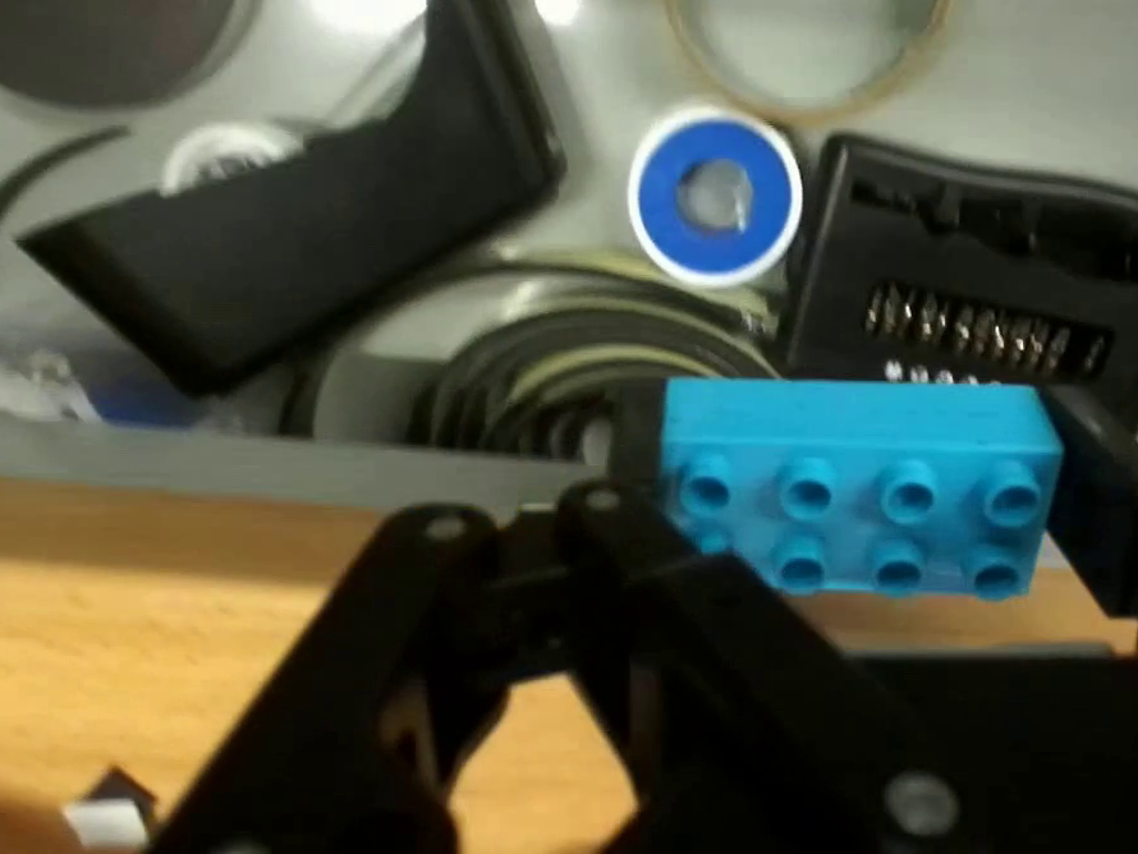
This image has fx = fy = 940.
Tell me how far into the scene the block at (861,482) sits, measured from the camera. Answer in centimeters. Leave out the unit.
15.1

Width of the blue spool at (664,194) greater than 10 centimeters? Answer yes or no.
no

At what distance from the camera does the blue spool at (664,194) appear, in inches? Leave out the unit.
13.2

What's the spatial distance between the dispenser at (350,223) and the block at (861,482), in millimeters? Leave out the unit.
247

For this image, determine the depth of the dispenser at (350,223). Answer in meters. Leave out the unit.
0.334

